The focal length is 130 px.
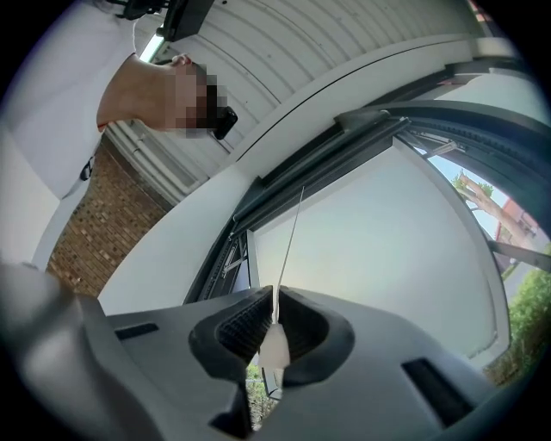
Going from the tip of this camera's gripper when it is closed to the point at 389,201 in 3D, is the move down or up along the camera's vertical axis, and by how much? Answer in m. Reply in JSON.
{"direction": "up", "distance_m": 0.121}

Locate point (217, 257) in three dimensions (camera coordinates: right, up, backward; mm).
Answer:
(-240, -145, -506)

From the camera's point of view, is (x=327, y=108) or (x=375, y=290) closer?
(x=375, y=290)

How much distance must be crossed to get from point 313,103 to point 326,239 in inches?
43.95

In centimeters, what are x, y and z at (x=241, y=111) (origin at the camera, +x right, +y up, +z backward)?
(-35.9, 119.0, -112.4)

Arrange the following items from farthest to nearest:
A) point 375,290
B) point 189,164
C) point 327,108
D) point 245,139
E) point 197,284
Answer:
1. point 189,164
2. point 245,139
3. point 327,108
4. point 197,284
5. point 375,290

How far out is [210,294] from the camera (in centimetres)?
37.9

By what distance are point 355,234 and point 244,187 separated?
2.945ft

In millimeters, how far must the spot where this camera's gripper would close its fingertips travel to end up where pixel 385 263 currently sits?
372

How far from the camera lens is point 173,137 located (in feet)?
4.173

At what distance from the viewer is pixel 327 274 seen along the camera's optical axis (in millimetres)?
391

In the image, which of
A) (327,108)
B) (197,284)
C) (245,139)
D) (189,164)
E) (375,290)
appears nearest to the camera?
(375,290)

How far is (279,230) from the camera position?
1.973 feet

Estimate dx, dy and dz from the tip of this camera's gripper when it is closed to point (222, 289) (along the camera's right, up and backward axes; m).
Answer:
(-0.190, -0.201, -0.332)

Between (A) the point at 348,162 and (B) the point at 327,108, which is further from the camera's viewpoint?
(B) the point at 327,108

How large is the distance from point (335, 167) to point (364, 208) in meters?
0.187

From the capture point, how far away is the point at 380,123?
1.047ft

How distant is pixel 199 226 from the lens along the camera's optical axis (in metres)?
0.561

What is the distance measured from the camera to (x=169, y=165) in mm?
1479

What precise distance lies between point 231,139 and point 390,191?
1573mm

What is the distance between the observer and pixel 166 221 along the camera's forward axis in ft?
1.442

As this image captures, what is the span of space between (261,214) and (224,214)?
257mm

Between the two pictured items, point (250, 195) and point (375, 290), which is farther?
point (250, 195)

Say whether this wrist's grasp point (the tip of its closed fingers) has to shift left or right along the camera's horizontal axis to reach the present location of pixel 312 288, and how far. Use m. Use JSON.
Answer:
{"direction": "right", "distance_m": 0.135}

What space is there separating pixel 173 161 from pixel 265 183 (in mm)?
1453

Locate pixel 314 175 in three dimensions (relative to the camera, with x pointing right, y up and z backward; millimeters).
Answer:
(153, 182, -474)

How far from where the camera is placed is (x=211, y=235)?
0.594m
